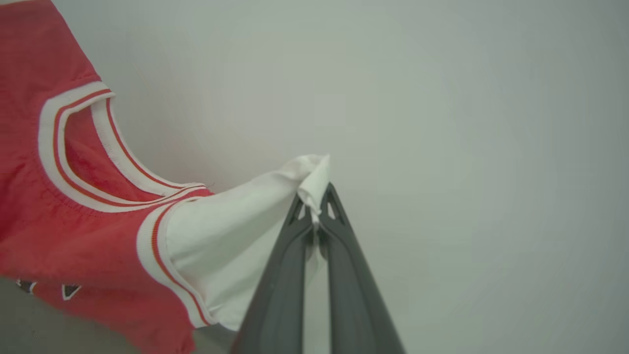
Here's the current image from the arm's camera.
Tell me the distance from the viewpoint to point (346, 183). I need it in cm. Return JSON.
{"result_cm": 33.1}
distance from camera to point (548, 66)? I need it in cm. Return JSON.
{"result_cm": 24.7}
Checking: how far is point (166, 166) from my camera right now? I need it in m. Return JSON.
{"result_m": 0.375}
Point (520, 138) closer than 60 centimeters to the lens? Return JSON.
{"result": true}
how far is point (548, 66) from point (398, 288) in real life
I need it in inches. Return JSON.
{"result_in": 13.7}
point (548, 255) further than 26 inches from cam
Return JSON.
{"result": false}
